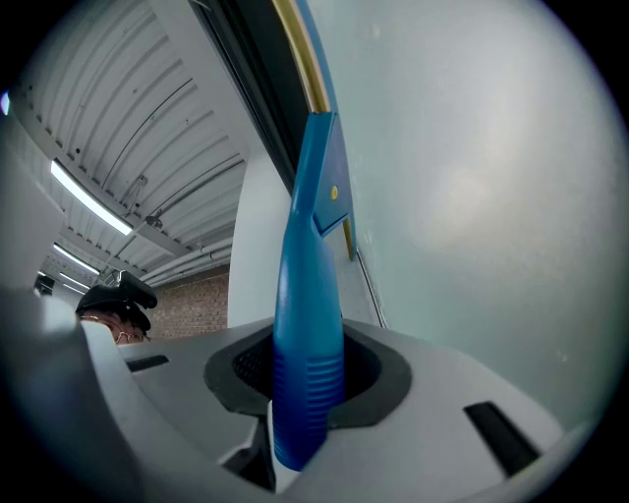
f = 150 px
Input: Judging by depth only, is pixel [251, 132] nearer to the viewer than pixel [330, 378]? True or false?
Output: false
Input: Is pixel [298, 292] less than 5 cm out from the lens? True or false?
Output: false
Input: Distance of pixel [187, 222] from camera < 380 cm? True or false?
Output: true
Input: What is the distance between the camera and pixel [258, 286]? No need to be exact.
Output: ~36 cm
